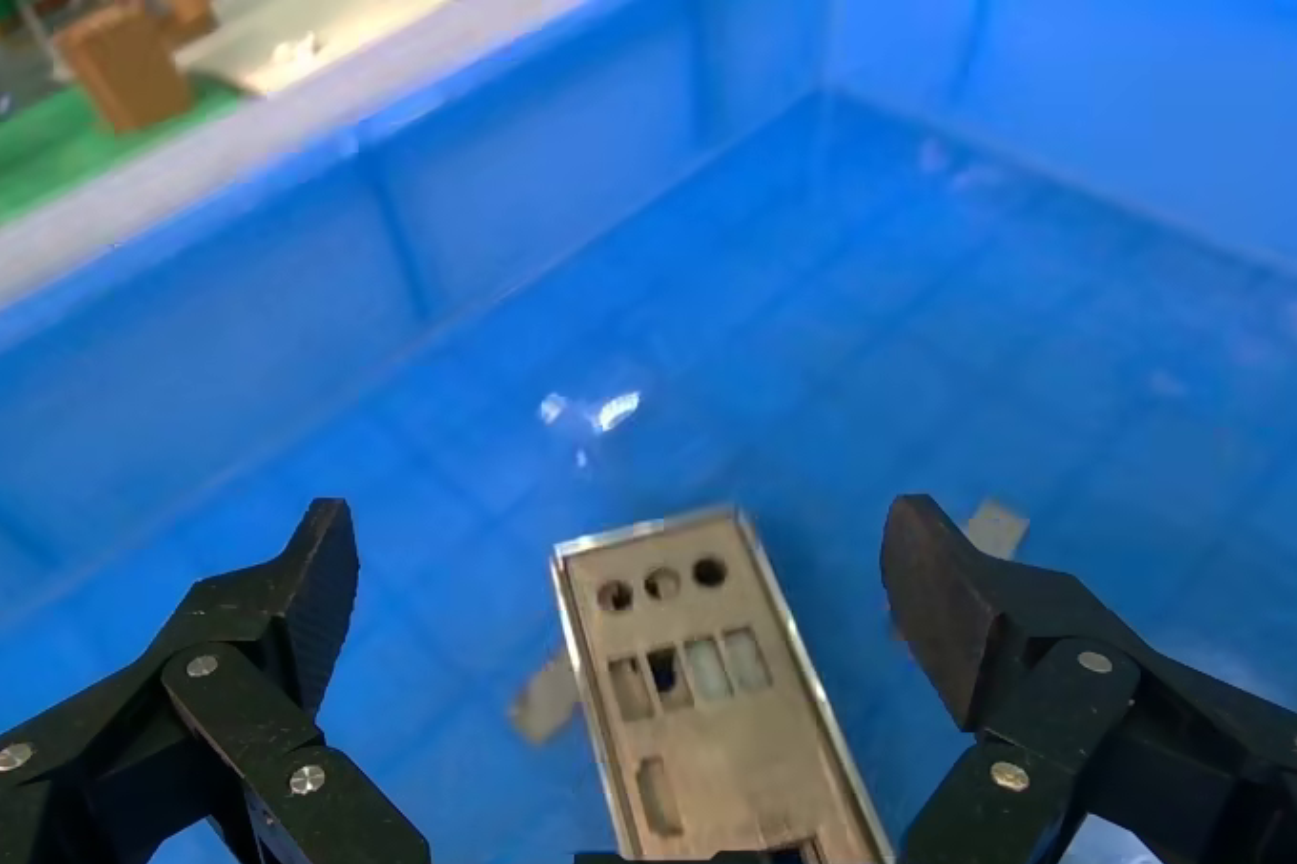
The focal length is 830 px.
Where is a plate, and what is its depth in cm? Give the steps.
Location: (712, 704)
Endpoints: (593, 738), (818, 679)
Size in the image = sqrt((818 - 593)^2 + (738 - 679)^2) = 233 px
Physical size: about 4.6 cm
Distance from the camera = focal length * physical size / size in the image = 830 * 4.6 / 233 = 16.4 cm
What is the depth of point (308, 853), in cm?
7.8
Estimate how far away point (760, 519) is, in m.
0.21
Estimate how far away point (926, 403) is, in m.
0.23
